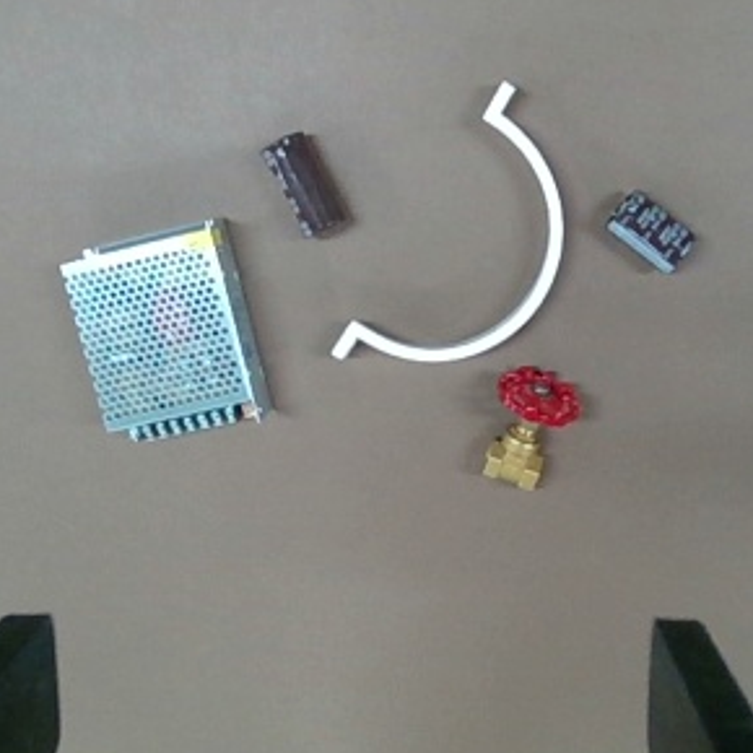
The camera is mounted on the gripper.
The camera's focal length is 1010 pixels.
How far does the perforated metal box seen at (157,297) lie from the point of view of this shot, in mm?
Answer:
~619 millimetres
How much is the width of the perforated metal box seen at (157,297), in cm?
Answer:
~10.5 centimetres
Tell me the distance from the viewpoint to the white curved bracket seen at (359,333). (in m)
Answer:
~0.627 metres
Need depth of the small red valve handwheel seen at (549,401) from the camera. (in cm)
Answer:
~61.4 centimetres
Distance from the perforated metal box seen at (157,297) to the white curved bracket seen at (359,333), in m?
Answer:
~0.126 metres
